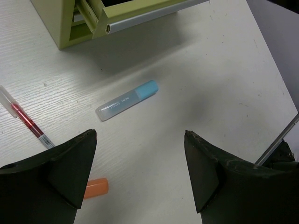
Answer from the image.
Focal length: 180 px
**Question:** How far would my fingertips travel in a straight line to get to the orange cap @ (95, 188) (centimetres)? Number only.
**Answer:** 16.1

